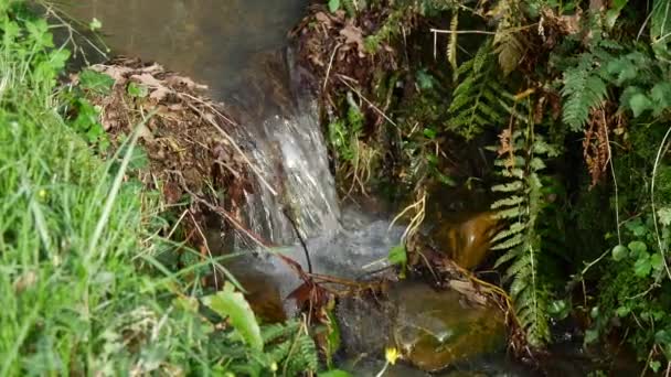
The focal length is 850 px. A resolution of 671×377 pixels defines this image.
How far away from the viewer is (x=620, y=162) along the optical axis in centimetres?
402

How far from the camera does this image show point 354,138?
16.0 feet

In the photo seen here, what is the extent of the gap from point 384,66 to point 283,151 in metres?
0.80

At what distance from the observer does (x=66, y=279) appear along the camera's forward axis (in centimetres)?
218

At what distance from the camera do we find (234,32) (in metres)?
5.30

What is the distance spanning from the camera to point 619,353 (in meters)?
4.05

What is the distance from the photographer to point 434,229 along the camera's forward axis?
4652mm

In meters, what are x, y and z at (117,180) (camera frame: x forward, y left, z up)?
(2.37, 0.61, 0.02)

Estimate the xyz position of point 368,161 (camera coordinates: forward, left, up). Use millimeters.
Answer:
(4895, -188, 157)

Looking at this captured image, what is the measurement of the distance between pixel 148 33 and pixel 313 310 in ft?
7.58

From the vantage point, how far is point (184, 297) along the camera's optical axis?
7.59 ft

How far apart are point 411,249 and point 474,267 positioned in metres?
0.36

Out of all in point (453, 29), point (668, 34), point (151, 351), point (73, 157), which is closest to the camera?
point (151, 351)

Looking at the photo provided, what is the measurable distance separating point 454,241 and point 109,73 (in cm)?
200

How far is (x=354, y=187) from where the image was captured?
493 centimetres

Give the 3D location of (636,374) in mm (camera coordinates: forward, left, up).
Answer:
(3959, -1408, -871)

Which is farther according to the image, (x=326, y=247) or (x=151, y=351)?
(x=326, y=247)

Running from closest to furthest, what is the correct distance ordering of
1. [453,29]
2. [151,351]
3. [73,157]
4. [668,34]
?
[151,351]
[73,157]
[668,34]
[453,29]

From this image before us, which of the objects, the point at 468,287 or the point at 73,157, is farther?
the point at 468,287

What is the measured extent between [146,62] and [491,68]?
75.7 inches

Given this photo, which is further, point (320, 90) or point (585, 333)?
point (320, 90)

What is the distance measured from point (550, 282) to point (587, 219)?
1.19 ft

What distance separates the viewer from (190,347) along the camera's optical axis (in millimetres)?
2252
